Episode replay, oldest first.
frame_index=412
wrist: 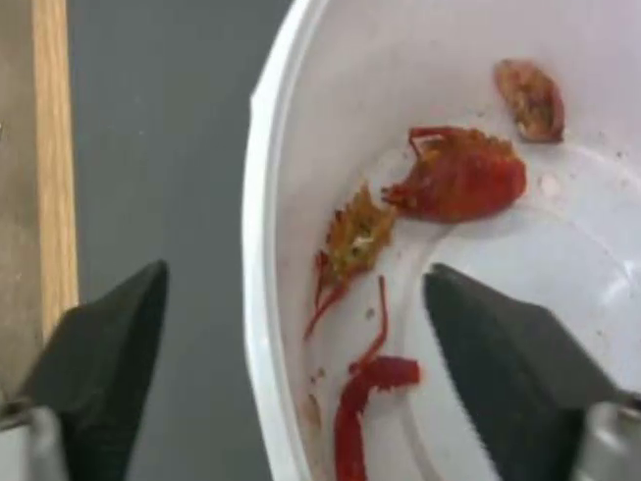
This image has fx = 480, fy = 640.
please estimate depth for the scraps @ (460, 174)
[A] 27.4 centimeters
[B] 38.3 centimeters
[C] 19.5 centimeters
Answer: C
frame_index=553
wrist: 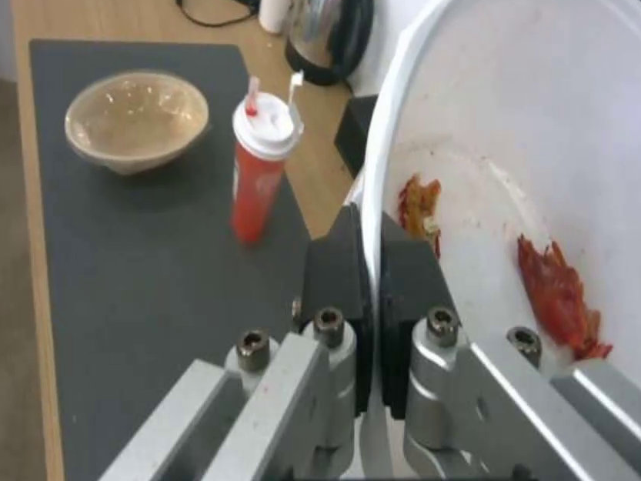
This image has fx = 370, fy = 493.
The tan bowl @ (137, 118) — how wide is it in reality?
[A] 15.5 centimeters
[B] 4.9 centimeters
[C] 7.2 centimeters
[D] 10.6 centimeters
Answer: A
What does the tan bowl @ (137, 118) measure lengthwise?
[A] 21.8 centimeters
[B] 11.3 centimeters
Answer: A
